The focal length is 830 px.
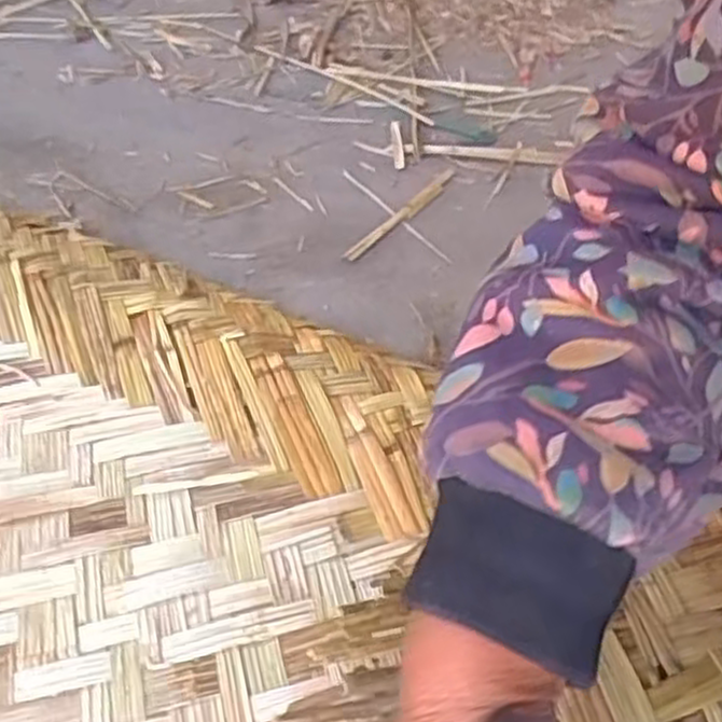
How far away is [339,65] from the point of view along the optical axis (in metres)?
1.127

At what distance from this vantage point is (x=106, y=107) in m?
1.057

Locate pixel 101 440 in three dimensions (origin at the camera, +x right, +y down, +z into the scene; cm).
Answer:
(-19.4, 5.9, 63.0)

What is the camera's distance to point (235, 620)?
1.677 ft

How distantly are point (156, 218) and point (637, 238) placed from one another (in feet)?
2.224

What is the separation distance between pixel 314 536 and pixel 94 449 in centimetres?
18.5

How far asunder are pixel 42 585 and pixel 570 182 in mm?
418

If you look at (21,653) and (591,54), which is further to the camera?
(591,54)

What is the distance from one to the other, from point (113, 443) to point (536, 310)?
0.428 metres

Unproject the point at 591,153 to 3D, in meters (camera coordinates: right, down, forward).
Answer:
(0.082, -0.074, 0.294)

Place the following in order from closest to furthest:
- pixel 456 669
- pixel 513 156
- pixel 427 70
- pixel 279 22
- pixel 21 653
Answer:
pixel 456 669 → pixel 21 653 → pixel 513 156 → pixel 427 70 → pixel 279 22

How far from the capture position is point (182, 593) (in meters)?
0.524

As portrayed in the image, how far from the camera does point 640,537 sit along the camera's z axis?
0.255 metres

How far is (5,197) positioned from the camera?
0.914 meters

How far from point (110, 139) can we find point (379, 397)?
0.552 metres

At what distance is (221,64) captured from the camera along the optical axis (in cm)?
115.0

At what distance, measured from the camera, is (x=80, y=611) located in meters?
0.517

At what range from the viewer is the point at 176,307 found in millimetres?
717

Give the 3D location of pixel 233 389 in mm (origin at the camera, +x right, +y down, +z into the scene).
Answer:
(-99, 22, 651)

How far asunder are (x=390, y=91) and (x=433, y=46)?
14.5 centimetres

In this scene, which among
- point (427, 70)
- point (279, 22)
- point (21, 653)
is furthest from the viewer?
point (279, 22)

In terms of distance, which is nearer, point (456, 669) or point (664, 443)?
point (456, 669)

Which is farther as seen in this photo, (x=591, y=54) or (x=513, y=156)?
(x=591, y=54)
